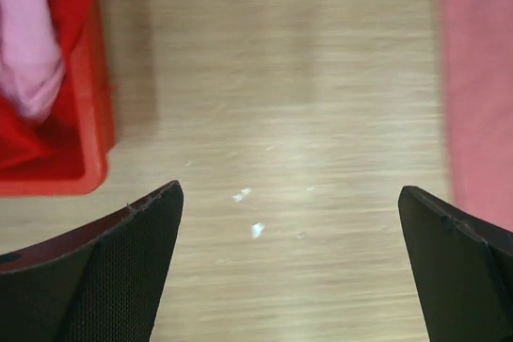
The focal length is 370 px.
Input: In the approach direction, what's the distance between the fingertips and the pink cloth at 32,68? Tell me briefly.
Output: 12.5 cm ahead.
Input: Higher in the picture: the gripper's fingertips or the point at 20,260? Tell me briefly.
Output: The gripper's fingertips are higher in the picture.
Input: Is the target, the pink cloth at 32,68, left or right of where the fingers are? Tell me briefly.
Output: Going by the photo, left.
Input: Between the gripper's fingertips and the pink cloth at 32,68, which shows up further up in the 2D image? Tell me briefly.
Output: In the 2D image, the pink cloth at 32,68 appears further up.
